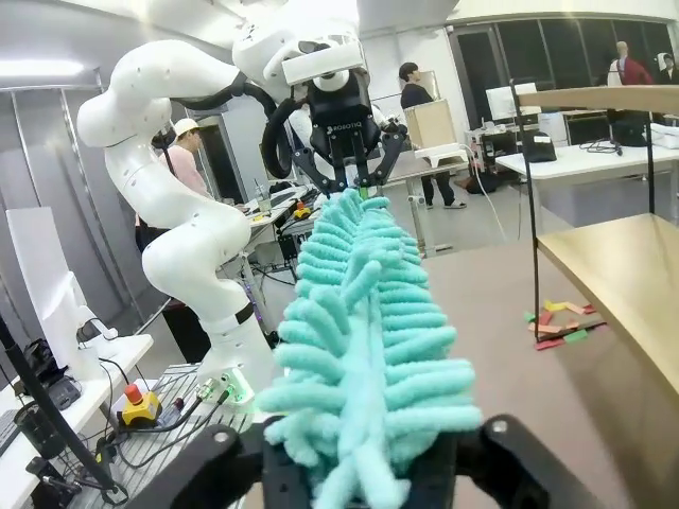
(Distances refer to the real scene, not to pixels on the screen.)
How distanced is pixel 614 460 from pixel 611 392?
0.106 meters

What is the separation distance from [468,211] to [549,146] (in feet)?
7.954

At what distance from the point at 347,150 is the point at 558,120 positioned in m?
5.145

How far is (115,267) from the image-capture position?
130.34 inches

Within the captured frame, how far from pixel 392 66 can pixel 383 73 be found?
191 millimetres

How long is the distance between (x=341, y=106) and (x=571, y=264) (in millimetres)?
305

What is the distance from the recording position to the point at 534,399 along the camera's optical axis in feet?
1.353

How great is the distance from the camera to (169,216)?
0.701 m

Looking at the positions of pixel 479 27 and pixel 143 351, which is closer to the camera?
pixel 143 351

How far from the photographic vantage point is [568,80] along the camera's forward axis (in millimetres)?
5401

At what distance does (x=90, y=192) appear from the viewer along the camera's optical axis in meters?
3.026

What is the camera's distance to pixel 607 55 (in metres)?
4.939

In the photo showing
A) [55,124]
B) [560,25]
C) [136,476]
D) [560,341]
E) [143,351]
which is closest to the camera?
[560,341]

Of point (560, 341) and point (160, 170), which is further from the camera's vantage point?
point (160, 170)

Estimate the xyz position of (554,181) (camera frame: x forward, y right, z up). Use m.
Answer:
(1.427, 0.912, 0.349)

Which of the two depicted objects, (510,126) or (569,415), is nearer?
(569,415)

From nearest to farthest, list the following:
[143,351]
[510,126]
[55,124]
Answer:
[143,351], [55,124], [510,126]

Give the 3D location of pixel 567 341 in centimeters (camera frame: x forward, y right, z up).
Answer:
(48.3, 33.2, -11.4)

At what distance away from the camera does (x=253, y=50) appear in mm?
434

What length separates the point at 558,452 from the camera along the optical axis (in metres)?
0.328

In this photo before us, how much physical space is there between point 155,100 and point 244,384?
60.7 cm

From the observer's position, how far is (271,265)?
2.375 meters

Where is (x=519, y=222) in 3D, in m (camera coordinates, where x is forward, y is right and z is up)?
(3.301, 1.679, 0.390)
